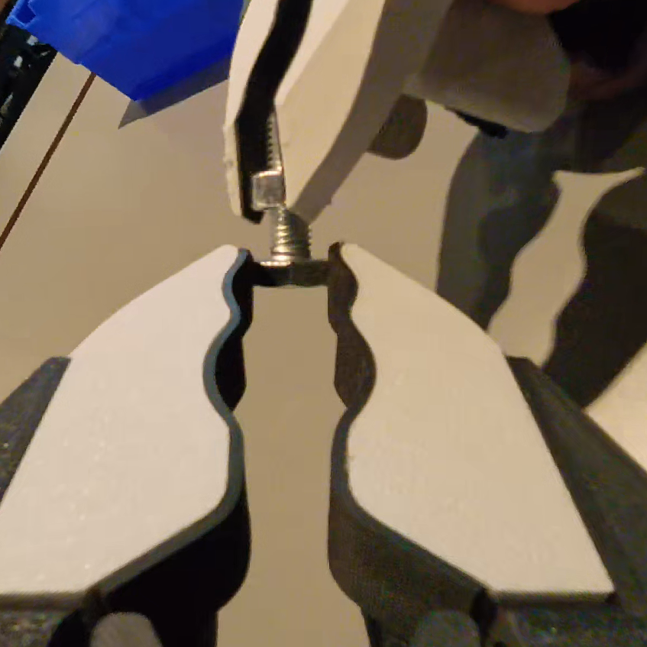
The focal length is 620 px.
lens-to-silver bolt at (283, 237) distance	127 millimeters
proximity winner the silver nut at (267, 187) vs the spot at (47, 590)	the spot at (47, 590)
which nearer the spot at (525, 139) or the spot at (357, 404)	the spot at (357, 404)
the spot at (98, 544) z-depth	67 millimeters
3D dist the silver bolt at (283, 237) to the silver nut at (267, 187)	11 millimeters
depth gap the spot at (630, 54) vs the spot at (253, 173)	30 millimeters
